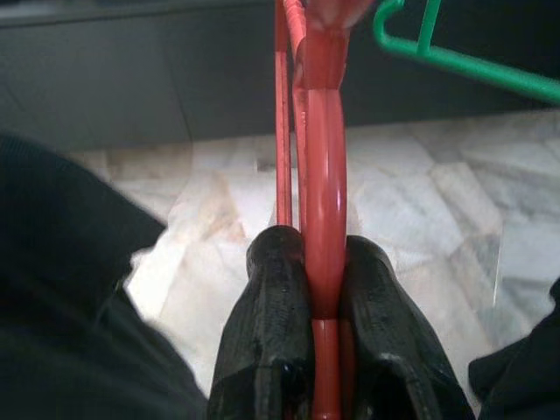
Operator: Distance between the spot at (381, 184) and the spot at (255, 344) please
a. 222.1 cm
b. 52.3 cm
c. 25.4 cm
d. 107.7 cm
Robot: d
Operator: Distance between the spot at (317, 151) and the spot at (181, 277) please
a. 49.5 cm
b. 27.4 cm
c. 89.3 cm
d. 161.2 cm
Robot: c
Operator: Distance between the spot at (467, 175) and the spot at (62, 125) please
a. 113.7 cm
b. 237.3 cm
Robot: a
Operator: What distance is the spot at (127, 110) from the camera at?
a. 134.2 cm
b. 85.6 cm
Robot: b
Operator: Looking at this photo, what's the depth of the spot at (62, 125)?
a. 9.5 cm
b. 87.8 cm
c. 41.9 cm
d. 20.0 cm
Robot: b
Operator: Which is farther from the spot the photo was taken from, the spot at (467, 175) or the spot at (181, 277)?
a. the spot at (467, 175)
b. the spot at (181, 277)
Robot: a
